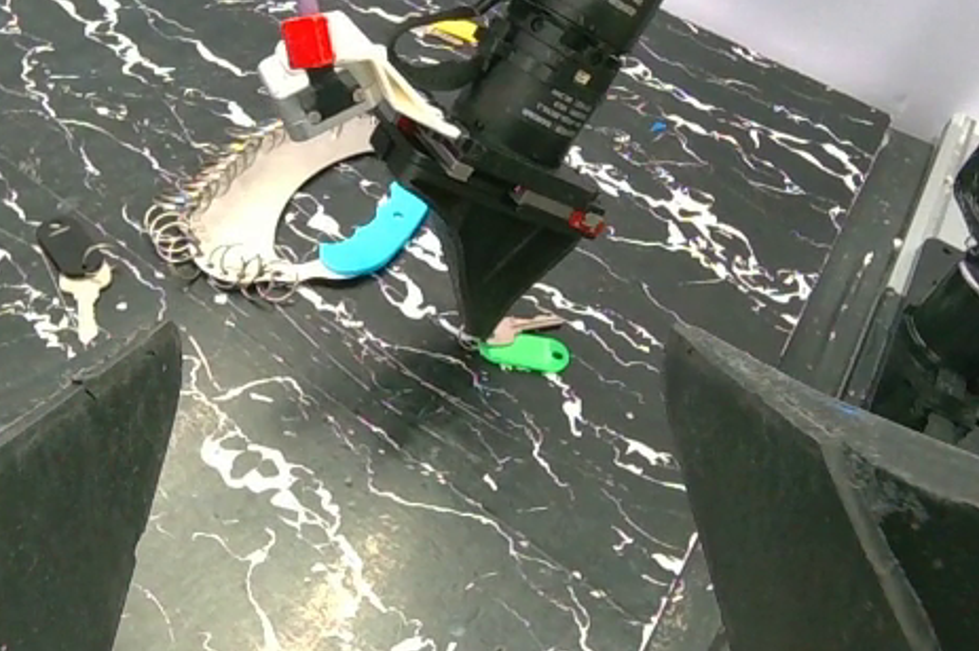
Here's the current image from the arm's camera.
Measuring how far the key at (81, 288) is from the green tag at (542, 354), with the tape's end hooked on the key at (81, 288), which way does the tape run across the photo: left or right?
Answer: right
Shifting my gaze from the green tag at (542, 354) to the key at (81, 288) in this shot, do my eyes move right or left?
Answer: left
